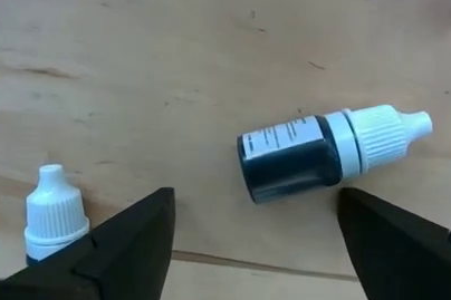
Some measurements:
Input: To drag the white cap located at (57, 220) toward the middle of the image, which side of it do you hold, left or right?
Output: right
Input: In standard image pixel coordinates, would the check x(the small bottle located at (315, 151)) < x(the white cap located at (57, 220)) pass?
Output: no
Input: If the photo is rotated 90 degrees clockwise, which ends up farther left: the small bottle located at (315, 151) or the white cap located at (57, 220)?
Output: the white cap
